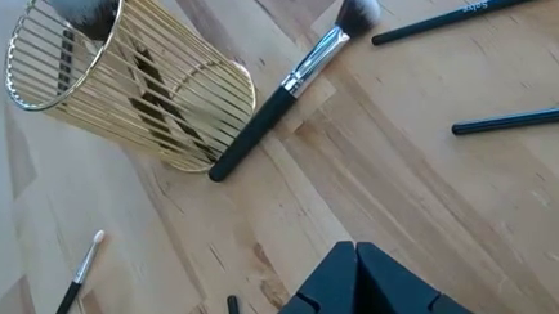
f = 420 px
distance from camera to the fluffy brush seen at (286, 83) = 0.245 meters
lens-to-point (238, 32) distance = 0.294 meters
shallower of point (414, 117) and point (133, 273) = Point (414, 117)
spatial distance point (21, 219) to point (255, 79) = 0.233 meters
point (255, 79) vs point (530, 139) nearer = Point (530, 139)
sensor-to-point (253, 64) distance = 0.278 meters
